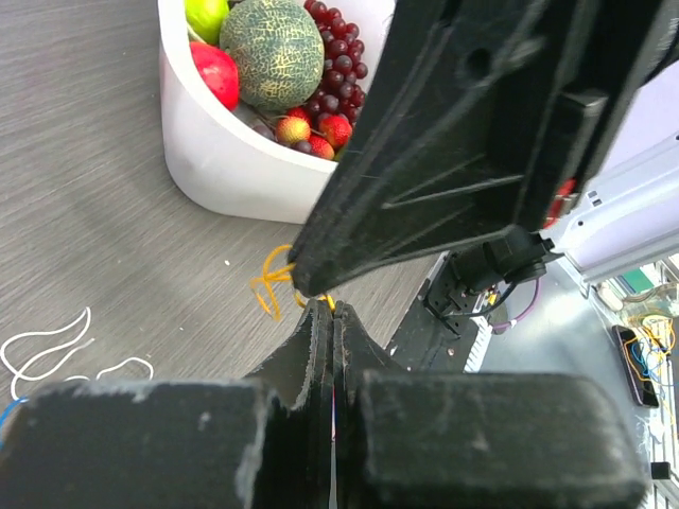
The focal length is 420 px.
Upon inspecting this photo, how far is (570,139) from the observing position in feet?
0.393

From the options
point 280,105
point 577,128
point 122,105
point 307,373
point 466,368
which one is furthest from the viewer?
point 466,368

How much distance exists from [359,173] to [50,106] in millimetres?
390

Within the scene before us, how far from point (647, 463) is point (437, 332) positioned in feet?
1.503

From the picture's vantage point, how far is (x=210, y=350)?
36.5 centimetres

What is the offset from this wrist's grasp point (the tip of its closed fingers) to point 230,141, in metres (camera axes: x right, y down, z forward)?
(-0.078, -0.103, 0.158)

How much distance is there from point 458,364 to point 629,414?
410 millimetres

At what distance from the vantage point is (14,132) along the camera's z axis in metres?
0.351

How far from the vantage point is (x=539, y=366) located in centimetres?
62.6

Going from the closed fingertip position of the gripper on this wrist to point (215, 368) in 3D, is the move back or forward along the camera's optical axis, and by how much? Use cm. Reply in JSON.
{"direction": "forward", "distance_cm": 21.2}

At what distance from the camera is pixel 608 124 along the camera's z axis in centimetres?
12.1

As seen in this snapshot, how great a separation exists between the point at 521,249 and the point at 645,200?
0.131 metres

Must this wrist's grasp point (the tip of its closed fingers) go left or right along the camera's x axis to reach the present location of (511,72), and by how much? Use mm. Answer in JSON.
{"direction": "right", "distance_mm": 53}

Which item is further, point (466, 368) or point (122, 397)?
point (466, 368)

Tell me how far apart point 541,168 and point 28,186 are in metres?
0.383

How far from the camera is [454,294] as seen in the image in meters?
0.564

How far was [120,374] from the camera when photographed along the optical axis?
0.319m

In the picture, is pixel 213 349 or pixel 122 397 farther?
pixel 213 349

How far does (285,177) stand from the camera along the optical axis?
0.348m

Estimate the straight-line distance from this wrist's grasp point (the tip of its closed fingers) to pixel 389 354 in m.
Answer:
0.344

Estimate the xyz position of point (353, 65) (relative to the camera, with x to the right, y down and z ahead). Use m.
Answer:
(0.017, -0.238, 0.516)

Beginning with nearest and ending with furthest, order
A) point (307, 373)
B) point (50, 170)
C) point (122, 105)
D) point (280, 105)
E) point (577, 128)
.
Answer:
point (307, 373) → point (577, 128) → point (50, 170) → point (122, 105) → point (280, 105)

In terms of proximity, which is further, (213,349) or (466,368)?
(466,368)

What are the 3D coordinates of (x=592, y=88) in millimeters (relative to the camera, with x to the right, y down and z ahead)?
(72, -48, 118)

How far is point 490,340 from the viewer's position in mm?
586

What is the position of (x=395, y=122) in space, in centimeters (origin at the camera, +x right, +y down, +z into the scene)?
(1.5, -3.8, 11.7)

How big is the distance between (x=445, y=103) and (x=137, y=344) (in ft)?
1.038
